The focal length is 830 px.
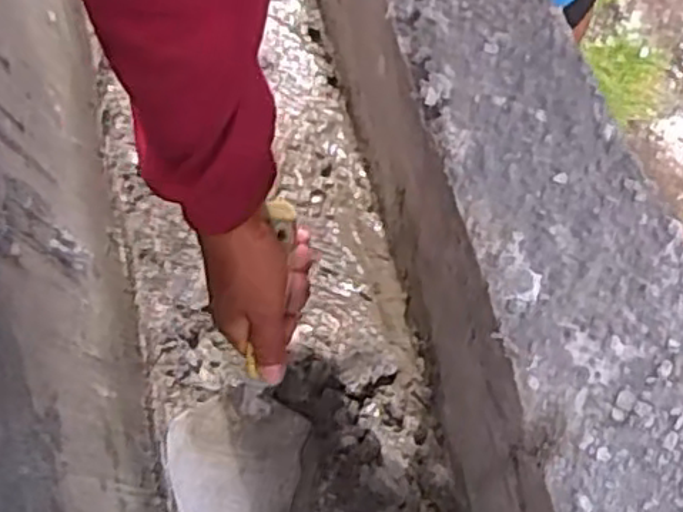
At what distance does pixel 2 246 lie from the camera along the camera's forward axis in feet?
1.603

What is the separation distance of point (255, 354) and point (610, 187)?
0.922 feet

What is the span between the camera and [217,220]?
0.520 metres

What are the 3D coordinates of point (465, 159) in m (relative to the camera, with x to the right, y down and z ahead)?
(0.062, -0.048, 0.409)

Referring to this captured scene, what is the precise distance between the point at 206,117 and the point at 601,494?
28.8 cm

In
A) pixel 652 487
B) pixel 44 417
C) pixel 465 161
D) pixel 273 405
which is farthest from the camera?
pixel 273 405

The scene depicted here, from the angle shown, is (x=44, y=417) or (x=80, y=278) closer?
(x=44, y=417)

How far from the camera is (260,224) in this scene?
0.548 meters

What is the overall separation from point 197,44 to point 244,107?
0.055 m

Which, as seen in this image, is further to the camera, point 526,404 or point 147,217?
point 147,217

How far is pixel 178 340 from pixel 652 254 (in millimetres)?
426

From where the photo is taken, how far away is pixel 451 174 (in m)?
0.408

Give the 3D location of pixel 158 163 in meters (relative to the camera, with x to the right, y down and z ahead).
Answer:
(-0.111, -0.056, 0.514)

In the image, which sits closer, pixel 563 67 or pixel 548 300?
pixel 548 300

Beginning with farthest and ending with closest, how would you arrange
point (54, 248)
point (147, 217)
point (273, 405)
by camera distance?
point (147, 217), point (273, 405), point (54, 248)

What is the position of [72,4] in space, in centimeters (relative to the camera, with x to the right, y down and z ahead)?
(-24.3, -22.7, 77.2)

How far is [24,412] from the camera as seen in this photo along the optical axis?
17.75 inches

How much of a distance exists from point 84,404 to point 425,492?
0.258 m

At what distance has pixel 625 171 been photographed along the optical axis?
0.405 meters

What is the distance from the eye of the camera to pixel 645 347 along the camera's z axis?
1.218ft

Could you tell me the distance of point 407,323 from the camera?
66.3 cm

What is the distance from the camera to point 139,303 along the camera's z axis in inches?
27.58

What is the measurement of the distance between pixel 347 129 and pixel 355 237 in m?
0.103
